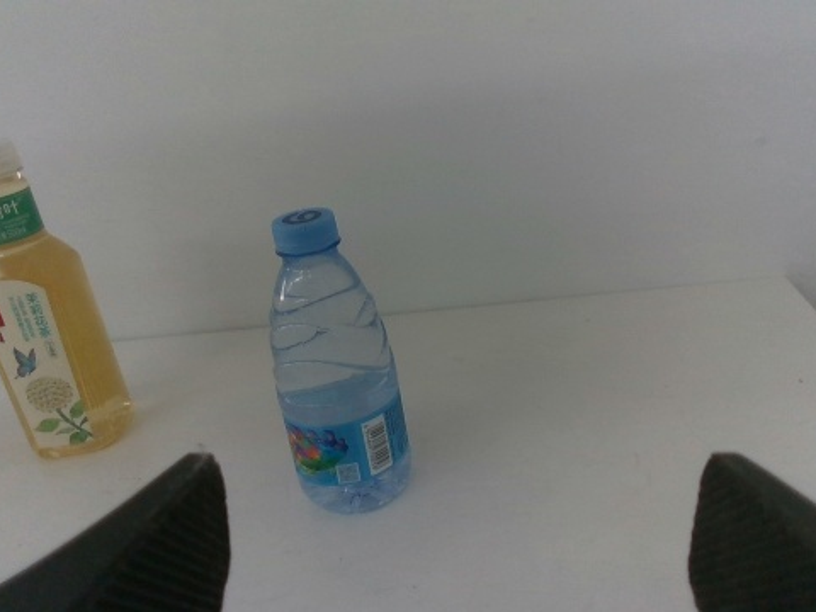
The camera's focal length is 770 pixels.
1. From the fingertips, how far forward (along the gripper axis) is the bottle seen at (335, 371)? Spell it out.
ten inches
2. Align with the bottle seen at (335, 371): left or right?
left
